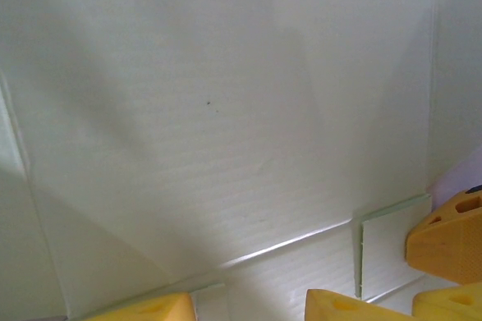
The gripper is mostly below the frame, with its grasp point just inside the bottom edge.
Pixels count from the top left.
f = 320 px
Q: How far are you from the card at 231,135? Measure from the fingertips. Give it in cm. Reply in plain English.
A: My estimate: 4.9 cm.
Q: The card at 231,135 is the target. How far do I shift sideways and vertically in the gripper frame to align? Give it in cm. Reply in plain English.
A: Shift 0.4 cm left and 4.5 cm up.
